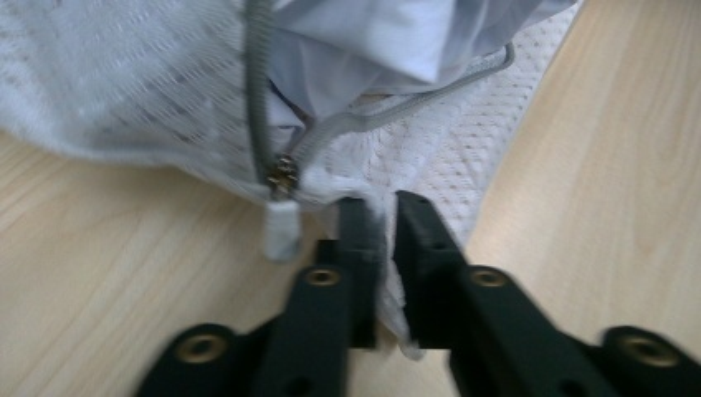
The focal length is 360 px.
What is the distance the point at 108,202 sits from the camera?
118mm

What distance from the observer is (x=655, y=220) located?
0.495 feet

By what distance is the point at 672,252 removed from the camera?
147mm

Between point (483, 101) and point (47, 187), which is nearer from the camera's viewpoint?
point (47, 187)

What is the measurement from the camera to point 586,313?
0.431 feet

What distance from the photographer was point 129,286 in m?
0.11

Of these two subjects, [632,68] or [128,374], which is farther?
[632,68]

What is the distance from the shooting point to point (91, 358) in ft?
0.34

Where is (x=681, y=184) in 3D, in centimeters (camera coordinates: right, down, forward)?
(15.0, -0.6, 16.0)

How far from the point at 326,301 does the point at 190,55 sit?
6.2 cm

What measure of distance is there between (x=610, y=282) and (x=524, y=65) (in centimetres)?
10.0

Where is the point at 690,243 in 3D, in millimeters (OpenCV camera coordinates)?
(144, 19, 150)

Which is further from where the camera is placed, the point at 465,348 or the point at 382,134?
the point at 382,134

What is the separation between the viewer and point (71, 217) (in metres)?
0.12

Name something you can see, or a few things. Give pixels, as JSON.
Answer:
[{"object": "grey zipper", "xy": [257, 98]}]

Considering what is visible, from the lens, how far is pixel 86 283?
0.11m

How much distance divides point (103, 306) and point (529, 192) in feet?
0.52

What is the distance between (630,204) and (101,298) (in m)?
0.20
